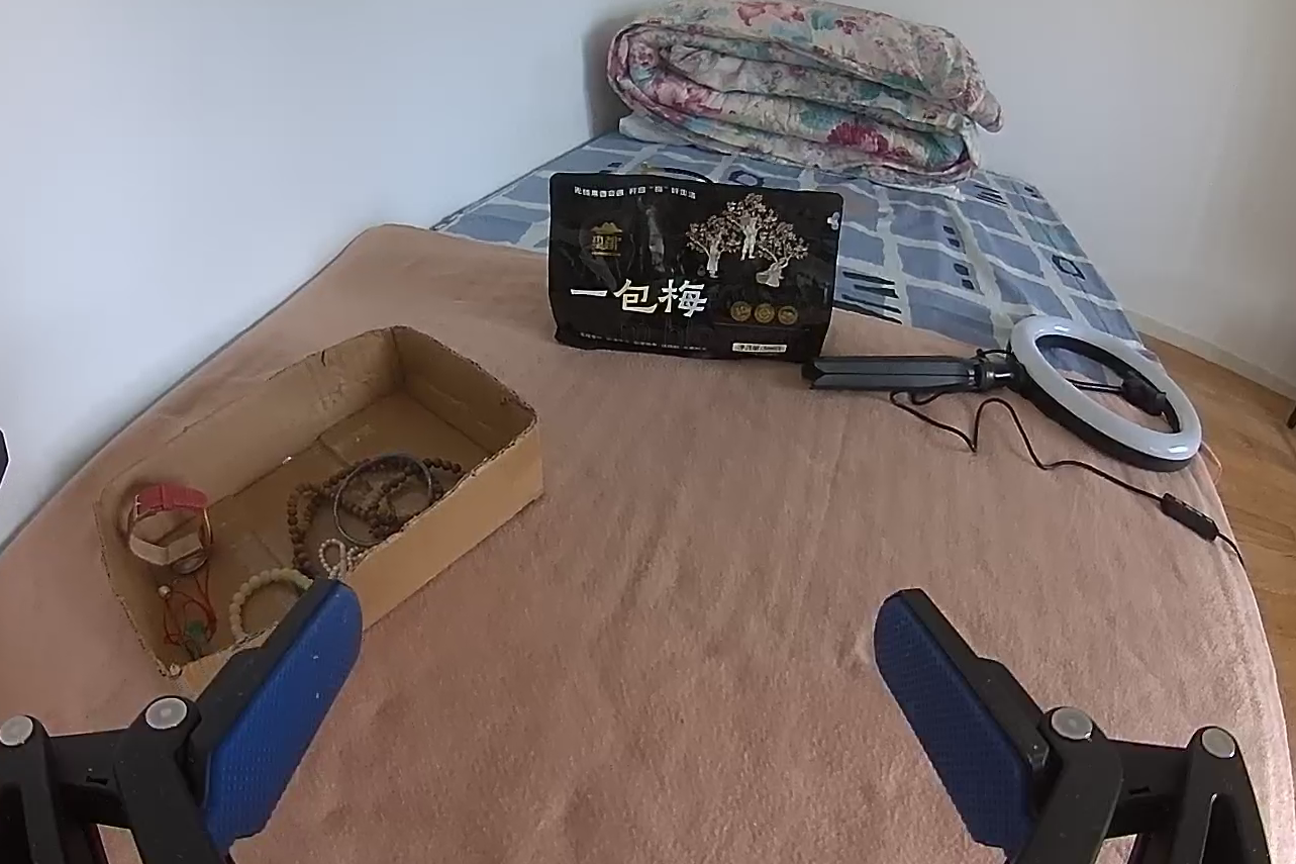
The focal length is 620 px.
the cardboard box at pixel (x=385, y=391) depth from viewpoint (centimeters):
46
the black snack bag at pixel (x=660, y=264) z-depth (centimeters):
49
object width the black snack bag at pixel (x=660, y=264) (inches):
6
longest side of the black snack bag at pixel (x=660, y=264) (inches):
9
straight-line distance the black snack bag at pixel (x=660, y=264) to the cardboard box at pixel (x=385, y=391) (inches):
9
